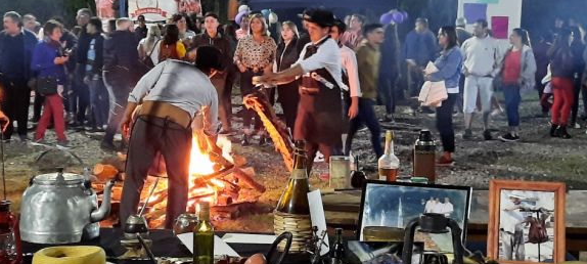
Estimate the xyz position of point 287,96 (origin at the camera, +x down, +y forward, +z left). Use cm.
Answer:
(-33, 813, 5)

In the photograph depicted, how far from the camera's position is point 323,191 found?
391 cm

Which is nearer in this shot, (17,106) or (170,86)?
(170,86)

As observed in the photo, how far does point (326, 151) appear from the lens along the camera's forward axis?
7391 mm

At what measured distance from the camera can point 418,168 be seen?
3376mm

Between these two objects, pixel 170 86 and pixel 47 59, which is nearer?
pixel 170 86

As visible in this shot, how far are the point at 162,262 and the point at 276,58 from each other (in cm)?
638

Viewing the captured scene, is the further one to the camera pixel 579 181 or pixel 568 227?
pixel 579 181

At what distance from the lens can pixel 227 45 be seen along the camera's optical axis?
920 centimetres

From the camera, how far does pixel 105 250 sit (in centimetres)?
261

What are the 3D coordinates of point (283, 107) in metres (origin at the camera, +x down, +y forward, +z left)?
(-0.22, 8.15, 0.09)

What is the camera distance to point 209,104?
5281mm

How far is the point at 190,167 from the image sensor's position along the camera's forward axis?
6.20 m

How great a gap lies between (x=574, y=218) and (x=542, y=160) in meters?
5.50

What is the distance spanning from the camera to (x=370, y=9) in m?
9.02

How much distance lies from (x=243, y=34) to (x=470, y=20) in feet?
7.90

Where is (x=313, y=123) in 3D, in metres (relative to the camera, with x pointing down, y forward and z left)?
(-0.07, 7.31, -0.17)

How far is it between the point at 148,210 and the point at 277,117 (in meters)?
2.19

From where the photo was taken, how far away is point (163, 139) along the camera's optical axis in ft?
17.3

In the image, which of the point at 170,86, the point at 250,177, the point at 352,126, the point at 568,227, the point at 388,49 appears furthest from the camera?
the point at 388,49

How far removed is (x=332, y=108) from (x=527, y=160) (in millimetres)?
2570

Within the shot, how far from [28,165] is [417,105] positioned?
4027 millimetres

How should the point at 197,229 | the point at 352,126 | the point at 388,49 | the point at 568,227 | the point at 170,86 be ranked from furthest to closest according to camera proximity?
the point at 388,49 → the point at 352,126 → the point at 170,86 → the point at 568,227 → the point at 197,229
